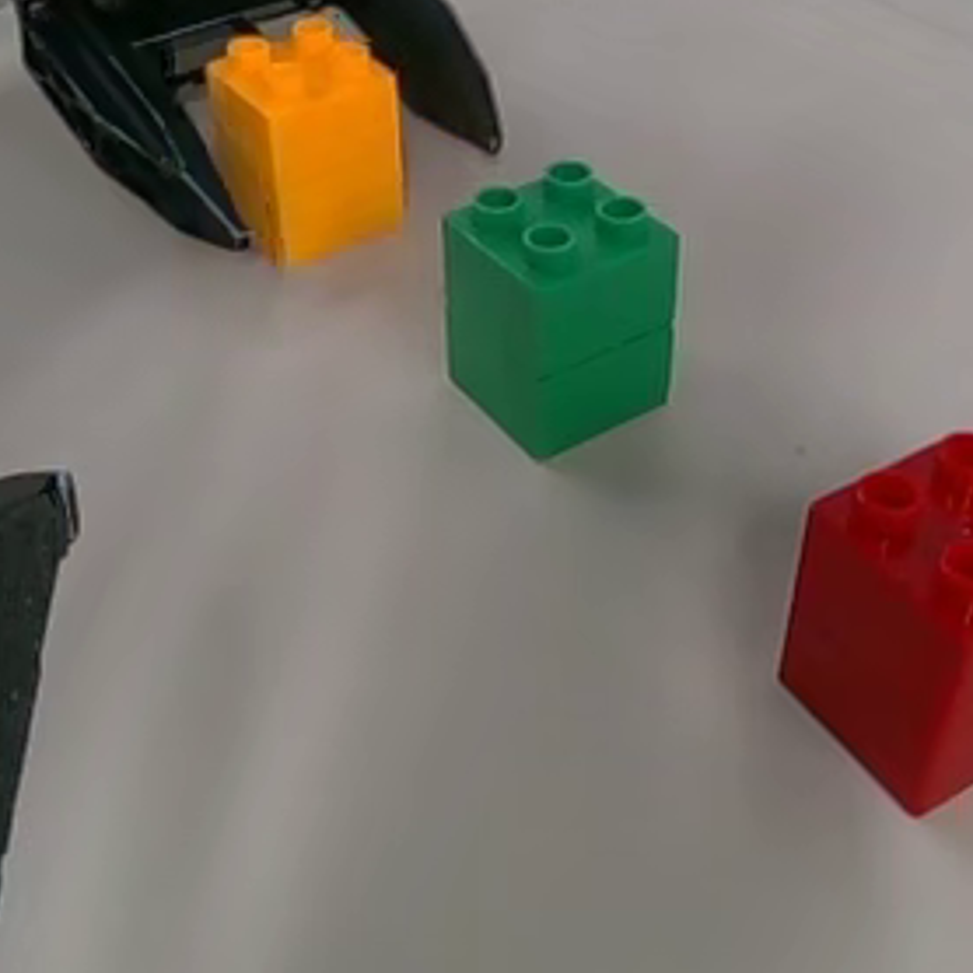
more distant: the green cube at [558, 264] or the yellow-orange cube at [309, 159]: the yellow-orange cube
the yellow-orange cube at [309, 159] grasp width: 0.043 m
